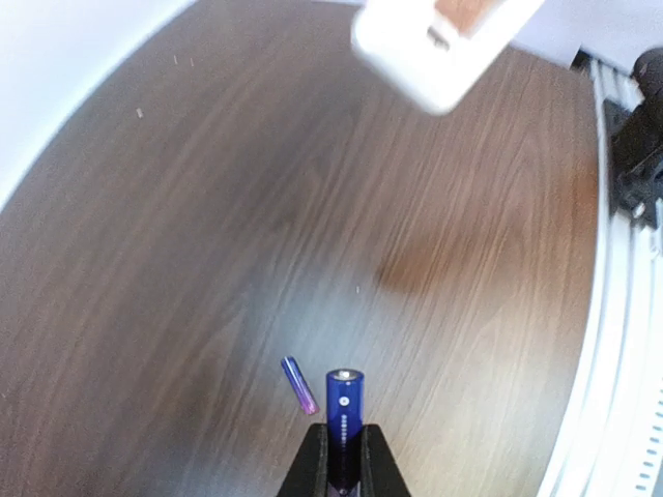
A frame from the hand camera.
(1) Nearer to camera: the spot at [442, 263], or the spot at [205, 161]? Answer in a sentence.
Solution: Between the spot at [442, 263] and the spot at [205, 161], the one that comes first in depth is the spot at [442, 263].
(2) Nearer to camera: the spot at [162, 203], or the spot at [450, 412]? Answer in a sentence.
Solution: Between the spot at [162, 203] and the spot at [450, 412], the one that comes first in depth is the spot at [450, 412].
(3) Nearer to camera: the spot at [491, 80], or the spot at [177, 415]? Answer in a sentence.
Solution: Between the spot at [491, 80] and the spot at [177, 415], the one that comes first in depth is the spot at [177, 415].
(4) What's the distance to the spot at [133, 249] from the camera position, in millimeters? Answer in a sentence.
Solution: The distance between the lens and the spot at [133, 249] is 281 mm.
